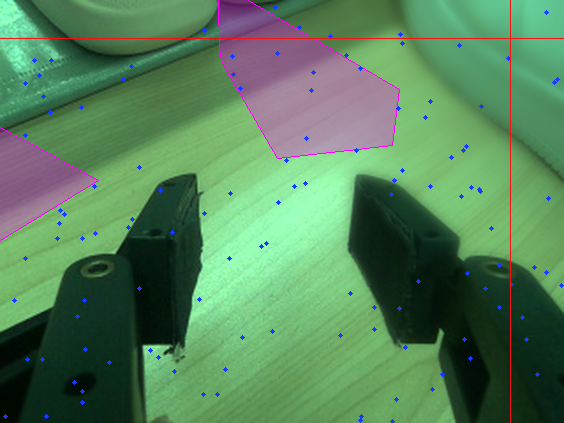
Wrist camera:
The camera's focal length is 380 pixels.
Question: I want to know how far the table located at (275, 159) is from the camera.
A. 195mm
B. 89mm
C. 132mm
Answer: A.

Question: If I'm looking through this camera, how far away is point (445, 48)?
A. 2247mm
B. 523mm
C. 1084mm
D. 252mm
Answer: D.

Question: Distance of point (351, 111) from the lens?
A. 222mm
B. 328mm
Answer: A.

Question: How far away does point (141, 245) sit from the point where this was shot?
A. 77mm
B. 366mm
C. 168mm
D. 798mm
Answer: A.

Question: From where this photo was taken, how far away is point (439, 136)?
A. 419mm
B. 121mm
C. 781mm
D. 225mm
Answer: D.

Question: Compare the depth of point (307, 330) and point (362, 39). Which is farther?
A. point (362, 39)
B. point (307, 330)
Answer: A.

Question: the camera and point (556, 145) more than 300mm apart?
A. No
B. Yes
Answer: A.

